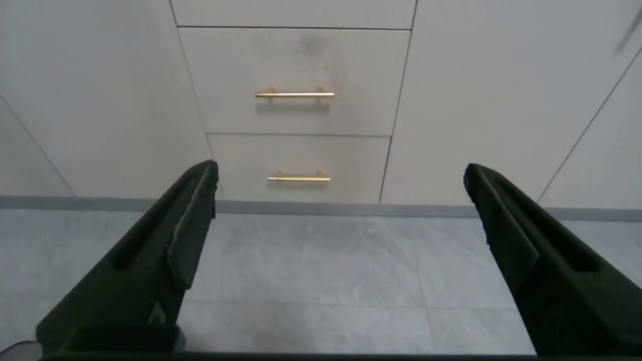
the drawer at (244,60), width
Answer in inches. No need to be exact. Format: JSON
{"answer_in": 8}

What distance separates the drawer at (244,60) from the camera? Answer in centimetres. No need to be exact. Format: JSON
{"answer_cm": 59}

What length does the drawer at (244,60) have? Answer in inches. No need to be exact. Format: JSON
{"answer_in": 15}

